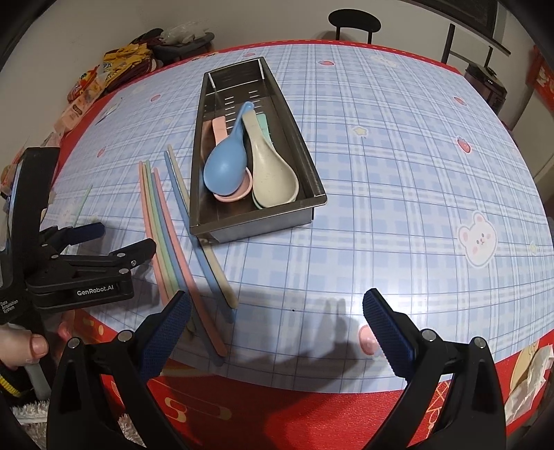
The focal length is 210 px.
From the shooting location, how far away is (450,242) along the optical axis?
0.482 ft

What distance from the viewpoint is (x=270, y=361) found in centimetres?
13.6

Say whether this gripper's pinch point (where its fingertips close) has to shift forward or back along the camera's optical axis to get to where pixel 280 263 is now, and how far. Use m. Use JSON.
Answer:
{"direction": "forward", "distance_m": 0.036}

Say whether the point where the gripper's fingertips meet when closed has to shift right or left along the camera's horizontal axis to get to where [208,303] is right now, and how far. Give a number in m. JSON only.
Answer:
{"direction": "left", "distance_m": 0.056}

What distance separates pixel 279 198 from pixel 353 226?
0.213 feet

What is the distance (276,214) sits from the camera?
137 millimetres

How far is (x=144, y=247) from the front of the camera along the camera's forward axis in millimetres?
159

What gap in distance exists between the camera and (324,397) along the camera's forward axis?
11.8 centimetres

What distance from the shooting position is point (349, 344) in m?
0.13

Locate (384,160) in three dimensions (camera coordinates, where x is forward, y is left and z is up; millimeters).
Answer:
(191, -111, 72)

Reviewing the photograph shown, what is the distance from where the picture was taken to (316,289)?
15.3cm

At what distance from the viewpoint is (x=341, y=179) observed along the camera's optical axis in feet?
0.62

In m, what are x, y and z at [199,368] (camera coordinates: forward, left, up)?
(0.139, 0.062, -0.112)

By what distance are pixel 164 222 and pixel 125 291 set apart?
9.6cm

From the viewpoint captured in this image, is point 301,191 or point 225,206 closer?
point 301,191

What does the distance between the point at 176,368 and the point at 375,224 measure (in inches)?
8.30

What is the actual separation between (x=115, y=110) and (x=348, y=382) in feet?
2.26

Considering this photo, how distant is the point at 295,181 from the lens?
16.7 cm

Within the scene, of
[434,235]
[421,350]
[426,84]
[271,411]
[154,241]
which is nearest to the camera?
[421,350]

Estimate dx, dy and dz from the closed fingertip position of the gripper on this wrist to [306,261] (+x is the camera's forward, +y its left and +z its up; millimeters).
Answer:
(34, -23, 12)

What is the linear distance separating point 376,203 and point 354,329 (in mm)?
108

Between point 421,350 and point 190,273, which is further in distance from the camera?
point 190,273

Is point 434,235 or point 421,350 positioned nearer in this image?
point 421,350

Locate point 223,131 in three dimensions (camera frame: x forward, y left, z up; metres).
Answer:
(0.211, 0.057, 0.108)

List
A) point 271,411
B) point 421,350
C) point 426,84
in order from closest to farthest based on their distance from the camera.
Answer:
point 421,350, point 271,411, point 426,84

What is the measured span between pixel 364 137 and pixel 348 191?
0.08m

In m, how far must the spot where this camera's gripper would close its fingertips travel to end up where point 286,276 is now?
0.03
